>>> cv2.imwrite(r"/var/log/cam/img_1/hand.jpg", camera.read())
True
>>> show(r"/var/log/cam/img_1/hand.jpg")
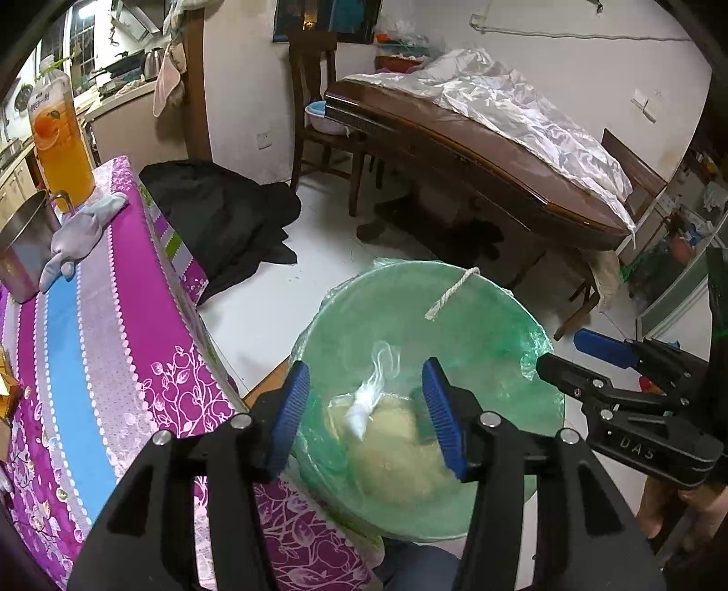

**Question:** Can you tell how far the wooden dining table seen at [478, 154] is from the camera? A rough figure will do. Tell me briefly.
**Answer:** Roughly 45 cm.

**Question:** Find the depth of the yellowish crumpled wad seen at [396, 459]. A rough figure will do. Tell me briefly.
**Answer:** 28 cm, roughly.

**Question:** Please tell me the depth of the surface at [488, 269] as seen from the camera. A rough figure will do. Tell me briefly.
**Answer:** The surface at [488, 269] sits about 133 cm away.

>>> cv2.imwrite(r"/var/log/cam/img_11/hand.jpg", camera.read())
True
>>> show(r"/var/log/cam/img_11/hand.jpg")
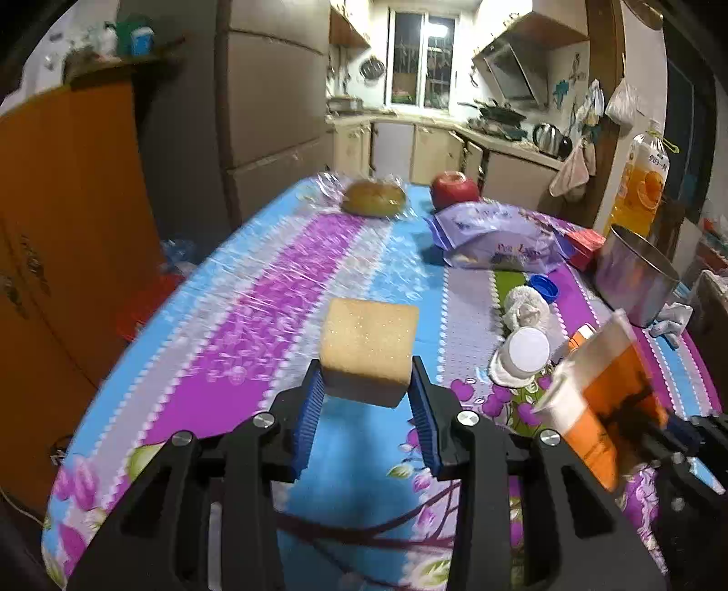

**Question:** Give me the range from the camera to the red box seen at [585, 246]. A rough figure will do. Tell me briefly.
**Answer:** 31 cm, roughly.

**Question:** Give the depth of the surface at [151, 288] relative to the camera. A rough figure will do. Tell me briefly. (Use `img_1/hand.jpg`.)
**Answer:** Roughly 21 cm from the viewpoint.

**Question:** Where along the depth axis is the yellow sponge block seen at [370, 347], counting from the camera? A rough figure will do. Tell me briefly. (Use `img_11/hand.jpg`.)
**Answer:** 11 cm or so.

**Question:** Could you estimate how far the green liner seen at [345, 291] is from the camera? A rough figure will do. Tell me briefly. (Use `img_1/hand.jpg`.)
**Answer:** Close to 24 cm.

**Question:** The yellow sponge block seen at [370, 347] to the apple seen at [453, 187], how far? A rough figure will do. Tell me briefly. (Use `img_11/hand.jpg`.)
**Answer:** ~36 cm

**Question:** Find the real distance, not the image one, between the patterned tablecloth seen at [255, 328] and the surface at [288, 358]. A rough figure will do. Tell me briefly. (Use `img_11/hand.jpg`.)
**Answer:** roughly 5 cm

